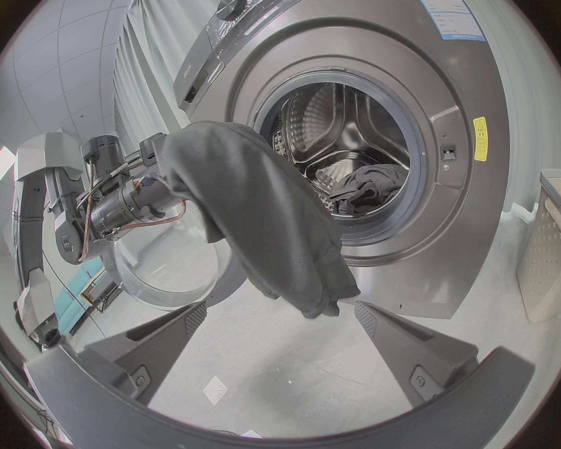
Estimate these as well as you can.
[request] How much larger is the depth of the drum @ (x=344, y=141) than that of the point at (x=265, y=87) (millimeters)? Return JSON.
[reply] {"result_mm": 239}
[request] the depth at the point at (x=260, y=347) (millimeters)? Return JSON.
[reply] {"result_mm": 497}
[request] Need to know the nearer one: the point at (x=216, y=289) or the point at (x=222, y=102). Return JSON.
[reply] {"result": "point at (x=222, y=102)"}
[request] how far apart the point at (x=216, y=289) and the drum @ (x=344, y=141)
Give it in millimeters. Return JSON.
[reply] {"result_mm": 591}
[request] Distance of the point at (x=222, y=102) relative to the point at (x=230, y=117) (millimeters)? Return JSON.
[reply] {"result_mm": 38}
[request] In this image, which is closer: the point at (x=325, y=340) or the point at (x=230, y=117)? Return JSON.
[reply] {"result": "point at (x=230, y=117)"}
